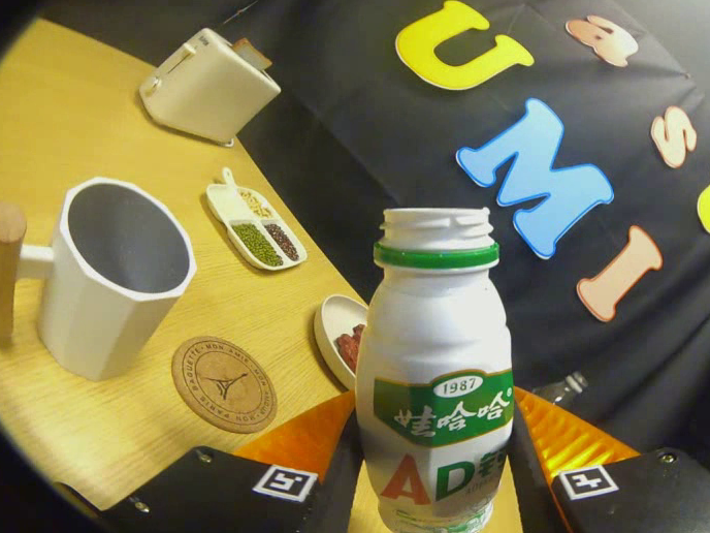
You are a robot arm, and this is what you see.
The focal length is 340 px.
How far does the camera sit from pixel (395, 63)?
About 686 millimeters.
Where along the depth axis is pixel (322, 362), counting from the camera?
About 332 millimeters.
depth from camera for the round cork coaster at pixel (224, 383)
About 219 millimeters.
How far away does the white toaster at pixel (210, 86) sit from the point where this was shot?
About 435 millimeters.
Which sits closer to the camera, pixel (642, 326) or pixel (161, 184), in this frame?
Pixel (161, 184).
Tell me which of pixel (522, 165) and pixel (337, 199) is more distant from the lens.
Pixel (337, 199).
Along the viewing direction, how far away is pixel (619, 256)?
About 606 millimeters.
